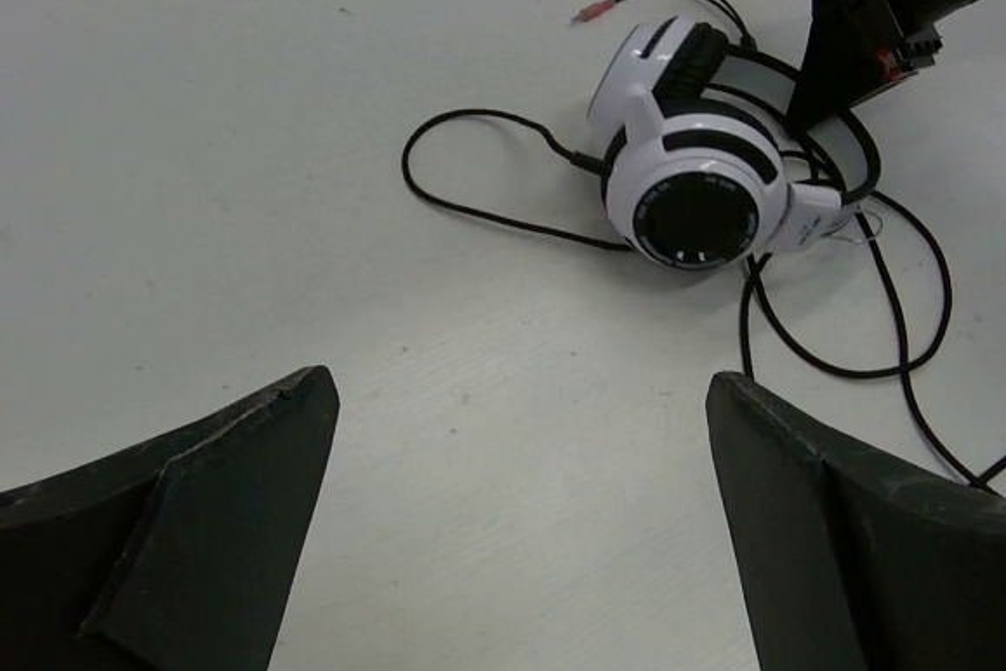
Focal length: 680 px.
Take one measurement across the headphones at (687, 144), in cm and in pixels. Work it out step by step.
Physical size ≈ 16.6 cm
Opposite edges: (596, 92), (836, 229)
Apparent size = √((836 - 596)² + (229 - 92)²) = 276 px
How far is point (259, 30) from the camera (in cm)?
49.6
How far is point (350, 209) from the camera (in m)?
0.425
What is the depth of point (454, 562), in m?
0.328
